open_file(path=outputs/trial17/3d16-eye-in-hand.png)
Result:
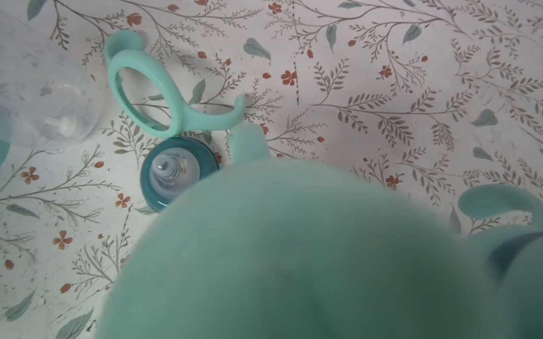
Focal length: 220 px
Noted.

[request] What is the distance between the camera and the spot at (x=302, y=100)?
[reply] 23.0 cm
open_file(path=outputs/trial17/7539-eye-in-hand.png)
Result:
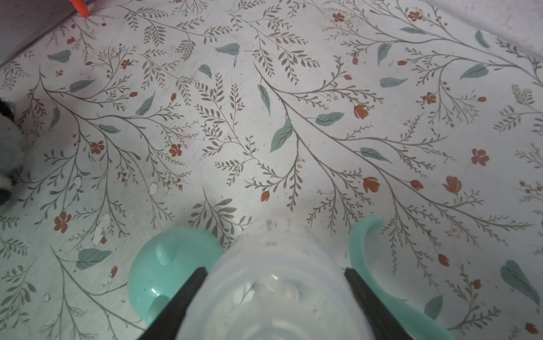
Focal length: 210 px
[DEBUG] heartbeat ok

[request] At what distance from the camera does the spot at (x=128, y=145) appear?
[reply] 23.1 cm
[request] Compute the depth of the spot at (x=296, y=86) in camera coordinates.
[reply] 23.5 cm
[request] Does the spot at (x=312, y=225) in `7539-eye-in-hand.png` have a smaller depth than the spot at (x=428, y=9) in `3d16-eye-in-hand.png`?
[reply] Yes
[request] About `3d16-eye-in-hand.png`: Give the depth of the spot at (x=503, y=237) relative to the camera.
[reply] 9.2 cm
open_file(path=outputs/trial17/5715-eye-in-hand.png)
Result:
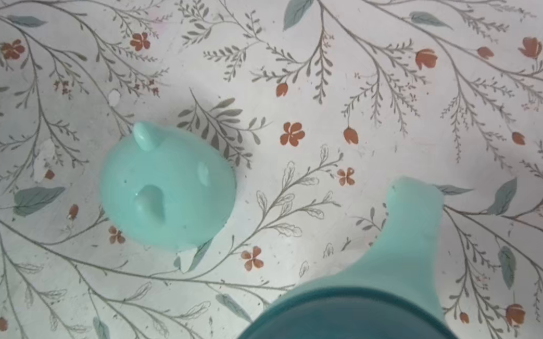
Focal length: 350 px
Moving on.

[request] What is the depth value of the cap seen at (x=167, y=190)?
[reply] 19.5 cm
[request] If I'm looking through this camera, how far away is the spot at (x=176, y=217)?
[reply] 19.9 cm
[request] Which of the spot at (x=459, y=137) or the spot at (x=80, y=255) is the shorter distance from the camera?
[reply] The spot at (x=459, y=137)
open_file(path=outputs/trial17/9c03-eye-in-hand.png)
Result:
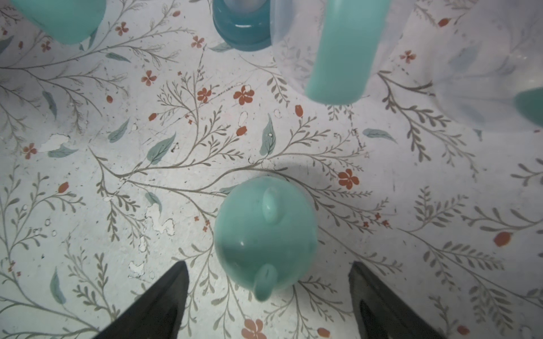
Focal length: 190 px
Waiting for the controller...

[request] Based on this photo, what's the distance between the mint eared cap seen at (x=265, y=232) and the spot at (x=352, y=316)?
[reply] 9.6 cm
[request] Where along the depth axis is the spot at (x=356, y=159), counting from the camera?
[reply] 14.4 cm
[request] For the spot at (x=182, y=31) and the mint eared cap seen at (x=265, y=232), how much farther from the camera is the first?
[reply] 8.4 cm
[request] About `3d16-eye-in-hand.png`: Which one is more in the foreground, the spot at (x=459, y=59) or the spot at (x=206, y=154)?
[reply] The spot at (x=206, y=154)
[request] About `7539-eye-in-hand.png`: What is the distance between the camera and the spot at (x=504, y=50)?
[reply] 22.7 cm
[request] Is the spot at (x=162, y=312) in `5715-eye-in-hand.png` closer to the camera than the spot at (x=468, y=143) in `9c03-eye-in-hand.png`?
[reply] No
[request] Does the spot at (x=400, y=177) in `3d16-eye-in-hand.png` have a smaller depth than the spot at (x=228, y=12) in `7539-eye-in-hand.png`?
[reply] Yes
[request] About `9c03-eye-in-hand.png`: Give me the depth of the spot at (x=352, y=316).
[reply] 13.0 cm
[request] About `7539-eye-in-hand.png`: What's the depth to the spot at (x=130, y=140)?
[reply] 23.2 cm
